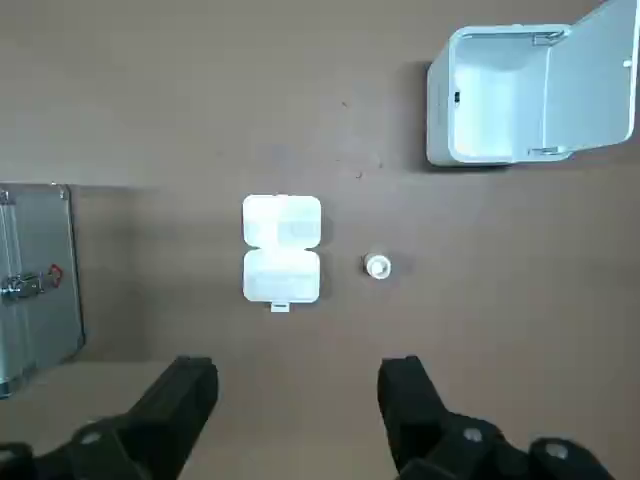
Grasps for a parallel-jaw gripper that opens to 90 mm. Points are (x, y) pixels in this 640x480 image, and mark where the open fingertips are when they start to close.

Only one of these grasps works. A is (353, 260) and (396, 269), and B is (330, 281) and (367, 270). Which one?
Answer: A

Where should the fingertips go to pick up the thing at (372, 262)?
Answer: [[361, 273], [390, 252]]

